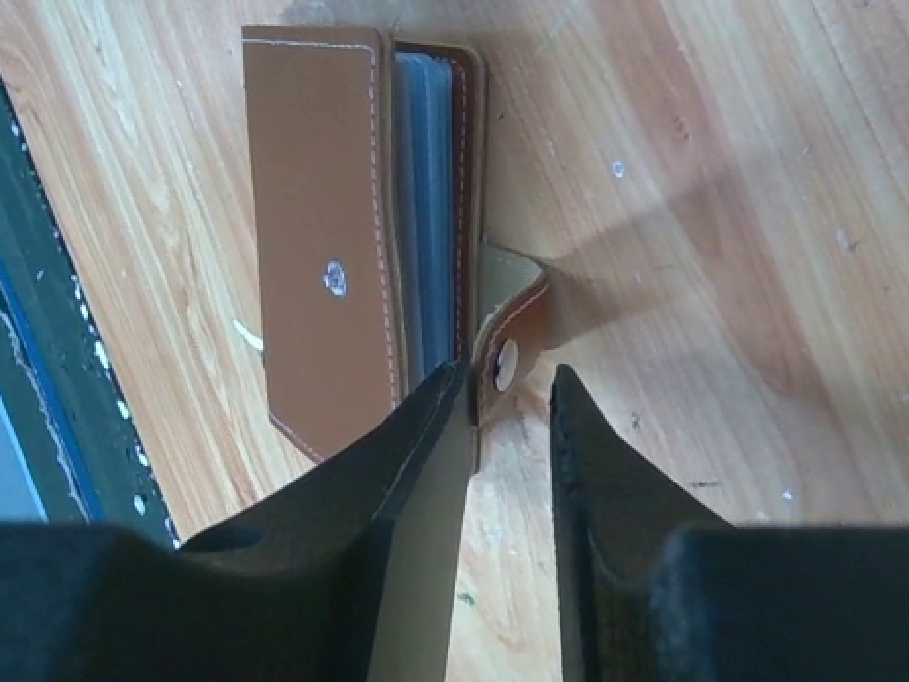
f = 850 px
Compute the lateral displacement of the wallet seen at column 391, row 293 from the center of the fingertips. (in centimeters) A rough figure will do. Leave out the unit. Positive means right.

-2

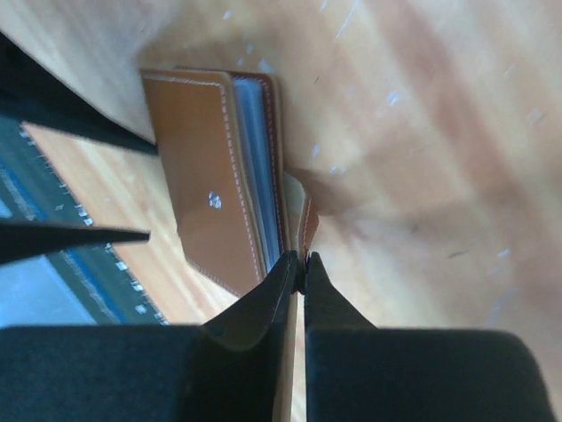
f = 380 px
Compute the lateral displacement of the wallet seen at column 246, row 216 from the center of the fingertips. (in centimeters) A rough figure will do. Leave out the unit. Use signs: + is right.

-2

